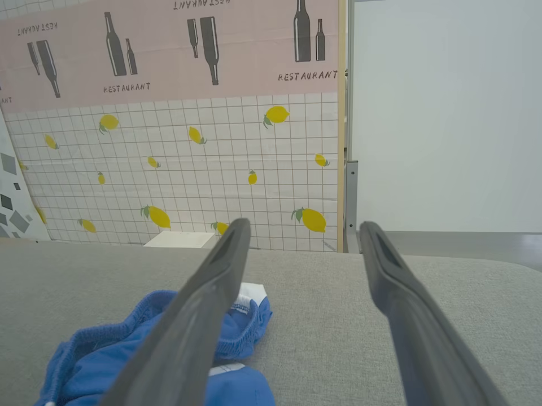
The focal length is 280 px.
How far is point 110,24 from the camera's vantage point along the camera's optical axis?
35.10 inches

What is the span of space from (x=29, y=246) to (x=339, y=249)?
32.80 inches

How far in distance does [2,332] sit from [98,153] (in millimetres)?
871

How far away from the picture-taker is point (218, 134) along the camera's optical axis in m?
0.944

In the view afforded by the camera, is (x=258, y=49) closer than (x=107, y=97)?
Yes

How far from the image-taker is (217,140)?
0.952 metres

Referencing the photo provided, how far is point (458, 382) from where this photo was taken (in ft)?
0.166

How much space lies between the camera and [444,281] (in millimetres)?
364

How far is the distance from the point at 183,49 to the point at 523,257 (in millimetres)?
1452

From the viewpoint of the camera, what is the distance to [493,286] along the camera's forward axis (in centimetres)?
34.4

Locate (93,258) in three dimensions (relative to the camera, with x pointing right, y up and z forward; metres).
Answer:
(-0.310, -0.098, 0.513)

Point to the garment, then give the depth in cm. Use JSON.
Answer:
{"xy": [92, 356], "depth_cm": 23.9}

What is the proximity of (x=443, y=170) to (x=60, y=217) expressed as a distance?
1.559 m

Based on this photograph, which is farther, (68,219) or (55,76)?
(68,219)

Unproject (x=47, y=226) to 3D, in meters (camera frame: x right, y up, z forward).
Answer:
(-0.978, -0.103, 1.288)

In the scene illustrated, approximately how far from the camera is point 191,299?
77 mm

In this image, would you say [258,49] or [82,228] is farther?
[82,228]

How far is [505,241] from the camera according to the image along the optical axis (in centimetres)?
101.5
